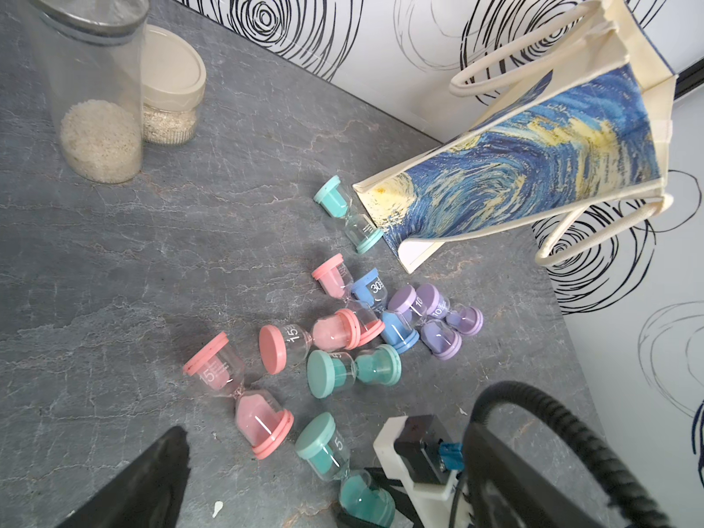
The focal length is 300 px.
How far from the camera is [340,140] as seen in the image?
49.7cm

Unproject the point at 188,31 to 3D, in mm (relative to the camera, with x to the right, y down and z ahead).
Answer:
(-229, -304, 394)

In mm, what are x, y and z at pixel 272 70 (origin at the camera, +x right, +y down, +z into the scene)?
(-129, -289, 463)

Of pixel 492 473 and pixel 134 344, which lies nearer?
pixel 492 473

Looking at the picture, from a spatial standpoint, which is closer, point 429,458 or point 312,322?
point 429,458

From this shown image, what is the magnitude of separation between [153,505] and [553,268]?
93.3 centimetres

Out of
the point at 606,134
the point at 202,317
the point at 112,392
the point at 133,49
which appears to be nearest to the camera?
the point at 133,49

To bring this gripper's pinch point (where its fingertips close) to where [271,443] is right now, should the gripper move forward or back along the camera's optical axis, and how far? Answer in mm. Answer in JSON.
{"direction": "forward", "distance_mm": 140}

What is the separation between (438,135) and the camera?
72.1 centimetres

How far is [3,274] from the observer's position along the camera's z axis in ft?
0.663

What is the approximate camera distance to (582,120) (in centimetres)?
30.9

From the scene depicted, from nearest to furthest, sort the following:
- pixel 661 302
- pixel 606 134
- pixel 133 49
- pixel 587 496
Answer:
pixel 133 49, pixel 606 134, pixel 587 496, pixel 661 302

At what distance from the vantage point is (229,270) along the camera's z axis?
12.12 inches

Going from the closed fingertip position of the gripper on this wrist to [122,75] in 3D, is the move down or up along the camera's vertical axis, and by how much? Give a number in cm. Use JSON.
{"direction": "up", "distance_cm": 17.7}

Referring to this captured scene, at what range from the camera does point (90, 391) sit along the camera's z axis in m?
0.209

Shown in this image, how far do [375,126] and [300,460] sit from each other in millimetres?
521

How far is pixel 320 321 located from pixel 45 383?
23.1 cm

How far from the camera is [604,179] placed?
306 mm

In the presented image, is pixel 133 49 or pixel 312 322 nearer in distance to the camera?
pixel 133 49

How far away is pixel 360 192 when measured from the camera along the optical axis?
465 millimetres

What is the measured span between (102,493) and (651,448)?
2.920ft

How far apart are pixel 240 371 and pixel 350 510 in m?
0.156

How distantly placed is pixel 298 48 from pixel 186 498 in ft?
2.012

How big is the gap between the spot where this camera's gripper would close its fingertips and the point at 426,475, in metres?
0.156

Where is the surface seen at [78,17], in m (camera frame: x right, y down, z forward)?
(-0.153, -0.129, 0.152)

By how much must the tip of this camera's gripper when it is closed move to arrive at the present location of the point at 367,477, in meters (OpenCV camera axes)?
(0.023, 0.141, 0.190)

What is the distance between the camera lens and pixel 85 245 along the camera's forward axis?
23.9 centimetres
